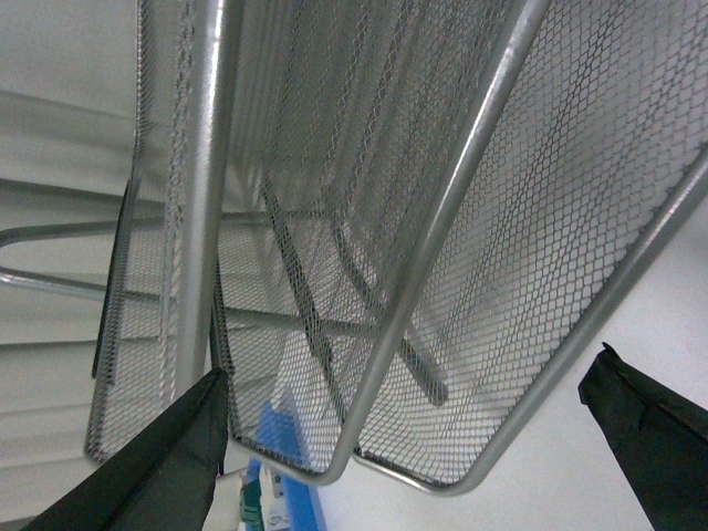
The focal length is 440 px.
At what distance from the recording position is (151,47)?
1.233 feet

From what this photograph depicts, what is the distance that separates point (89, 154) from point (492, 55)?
0.42 meters

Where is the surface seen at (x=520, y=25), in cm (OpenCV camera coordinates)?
(3.5, -5.2, 9.2)

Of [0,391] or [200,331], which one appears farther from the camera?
[0,391]

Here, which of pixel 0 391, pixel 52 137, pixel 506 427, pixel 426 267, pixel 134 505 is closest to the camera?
pixel 134 505

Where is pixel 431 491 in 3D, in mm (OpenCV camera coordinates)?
(32, 90, 179)

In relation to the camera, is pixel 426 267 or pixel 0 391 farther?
pixel 0 391

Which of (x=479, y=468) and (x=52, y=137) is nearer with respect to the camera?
(x=479, y=468)

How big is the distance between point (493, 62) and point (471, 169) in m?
0.03

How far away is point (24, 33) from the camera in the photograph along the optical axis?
34.5 centimetres

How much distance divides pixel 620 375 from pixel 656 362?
10.1 cm

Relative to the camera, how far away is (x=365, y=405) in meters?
0.15

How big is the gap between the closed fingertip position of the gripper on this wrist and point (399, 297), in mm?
34

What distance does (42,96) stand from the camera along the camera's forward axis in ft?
1.23

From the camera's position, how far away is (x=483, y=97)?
0.330ft

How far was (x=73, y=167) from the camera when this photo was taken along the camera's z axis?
410 mm

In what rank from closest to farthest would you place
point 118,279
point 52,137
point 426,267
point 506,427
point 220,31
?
point 220,31 < point 426,267 < point 506,427 < point 118,279 < point 52,137

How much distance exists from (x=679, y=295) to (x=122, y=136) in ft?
1.46

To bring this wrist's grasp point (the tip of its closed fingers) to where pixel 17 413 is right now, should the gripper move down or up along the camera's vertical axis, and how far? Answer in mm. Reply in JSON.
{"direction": "down", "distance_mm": 149}

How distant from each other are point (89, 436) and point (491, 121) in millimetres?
203

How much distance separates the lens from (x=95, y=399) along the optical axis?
20.3 centimetres

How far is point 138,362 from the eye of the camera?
0.725 ft

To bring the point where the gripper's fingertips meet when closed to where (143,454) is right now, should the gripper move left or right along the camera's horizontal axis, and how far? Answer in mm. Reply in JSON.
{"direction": "left", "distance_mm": 43}

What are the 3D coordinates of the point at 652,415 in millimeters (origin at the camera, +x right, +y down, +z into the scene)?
(55, 27, 81)

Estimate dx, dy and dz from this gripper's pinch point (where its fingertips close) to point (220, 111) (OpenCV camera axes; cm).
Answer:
(-4.0, -6.1, 0.6)

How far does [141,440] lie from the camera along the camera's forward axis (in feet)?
0.25

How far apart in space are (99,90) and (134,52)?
0.05 meters
